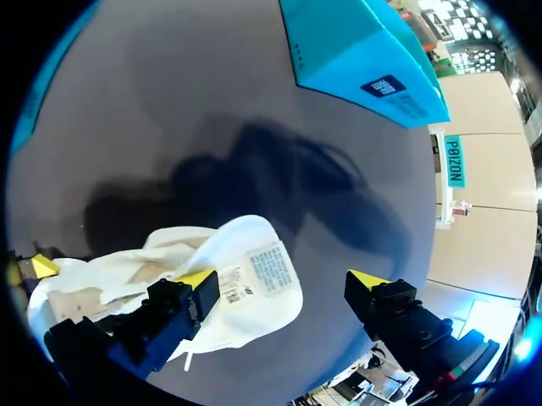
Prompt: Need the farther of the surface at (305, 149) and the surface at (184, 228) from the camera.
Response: the surface at (305, 149)

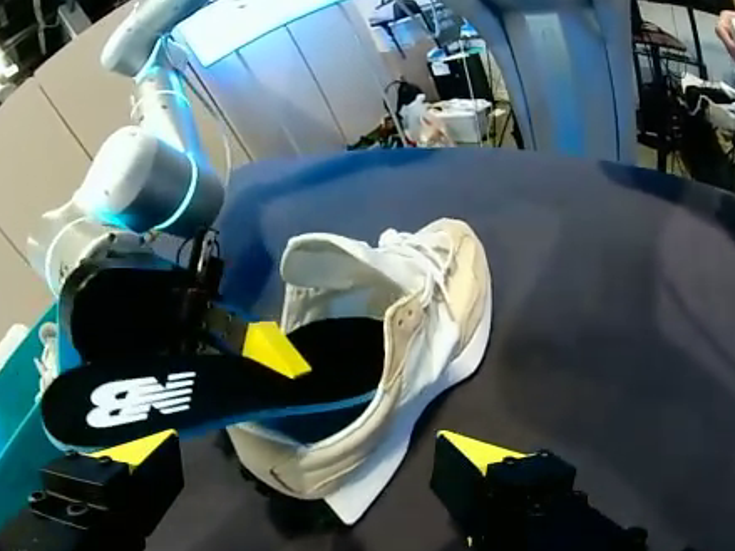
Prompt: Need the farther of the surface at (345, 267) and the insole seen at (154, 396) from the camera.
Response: the surface at (345, 267)

